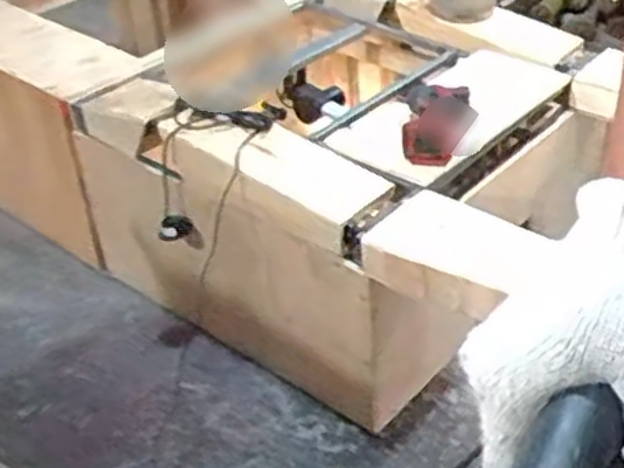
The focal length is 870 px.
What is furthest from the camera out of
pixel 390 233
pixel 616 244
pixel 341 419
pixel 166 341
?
pixel 166 341

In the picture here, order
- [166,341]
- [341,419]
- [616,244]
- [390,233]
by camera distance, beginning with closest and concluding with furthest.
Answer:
1. [616,244]
2. [390,233]
3. [341,419]
4. [166,341]

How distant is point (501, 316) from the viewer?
34.9 cm

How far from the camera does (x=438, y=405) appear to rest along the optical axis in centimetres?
149.0

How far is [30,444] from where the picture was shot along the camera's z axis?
1520 mm

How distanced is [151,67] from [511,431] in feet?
4.850

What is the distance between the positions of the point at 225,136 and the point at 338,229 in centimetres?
25.5

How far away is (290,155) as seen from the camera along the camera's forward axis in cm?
138.1

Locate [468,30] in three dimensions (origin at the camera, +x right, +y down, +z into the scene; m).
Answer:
(0.311, -0.401, 1.666)

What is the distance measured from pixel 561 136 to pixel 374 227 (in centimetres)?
52.6

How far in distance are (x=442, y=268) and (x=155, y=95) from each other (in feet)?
2.250

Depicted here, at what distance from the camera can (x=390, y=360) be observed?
54.87 inches

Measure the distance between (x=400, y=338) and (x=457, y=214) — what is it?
0.757 ft

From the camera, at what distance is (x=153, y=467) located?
146.7cm

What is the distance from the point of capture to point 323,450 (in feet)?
4.773

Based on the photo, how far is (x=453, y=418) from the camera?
1.466 metres

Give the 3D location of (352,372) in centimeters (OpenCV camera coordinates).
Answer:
(7.0, 21.8, 139.5)

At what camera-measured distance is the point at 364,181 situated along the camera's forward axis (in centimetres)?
134.0

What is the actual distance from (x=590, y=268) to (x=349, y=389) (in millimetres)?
1164

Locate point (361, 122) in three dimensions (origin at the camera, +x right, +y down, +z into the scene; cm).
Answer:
(8.9, -19.0, 147.0)

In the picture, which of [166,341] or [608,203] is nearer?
[608,203]

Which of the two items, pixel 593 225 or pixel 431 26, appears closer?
pixel 593 225

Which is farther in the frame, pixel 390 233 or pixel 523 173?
pixel 523 173
